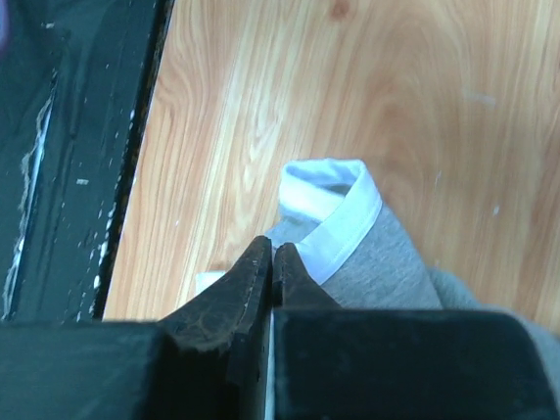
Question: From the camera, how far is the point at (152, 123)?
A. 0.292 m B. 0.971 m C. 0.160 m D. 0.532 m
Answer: A

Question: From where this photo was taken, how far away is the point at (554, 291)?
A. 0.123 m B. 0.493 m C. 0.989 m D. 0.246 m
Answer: D

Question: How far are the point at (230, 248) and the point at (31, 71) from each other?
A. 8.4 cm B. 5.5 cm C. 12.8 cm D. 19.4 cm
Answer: D

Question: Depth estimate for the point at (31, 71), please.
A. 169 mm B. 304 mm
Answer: B

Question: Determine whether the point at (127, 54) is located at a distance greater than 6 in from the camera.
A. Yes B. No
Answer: A

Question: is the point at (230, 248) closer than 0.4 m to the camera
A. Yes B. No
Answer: A

